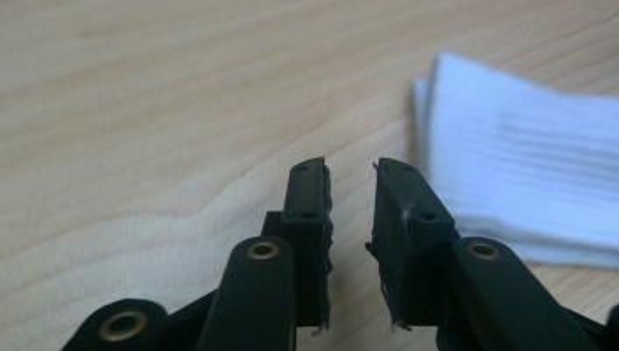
Please verify whether the lens is less than 33 centimetres from pixel x=374, y=183. Return a boolean.
True
Pixel x=435, y=11 is how far from pixel x=560, y=279? Tell me briefly.
Close to 13.1 centimetres.
Check if pixel x=288, y=258 is closer to camera than pixel x=223, y=158. Return a boolean.
True
